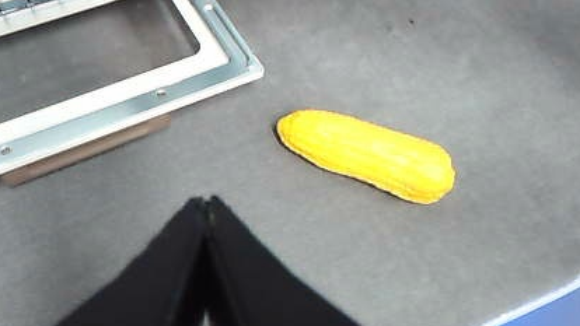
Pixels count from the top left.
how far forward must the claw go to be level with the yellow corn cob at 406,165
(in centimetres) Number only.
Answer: 31.0
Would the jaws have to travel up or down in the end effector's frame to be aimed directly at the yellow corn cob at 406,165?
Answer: down
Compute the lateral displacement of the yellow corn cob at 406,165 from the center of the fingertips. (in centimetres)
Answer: 14.6 right
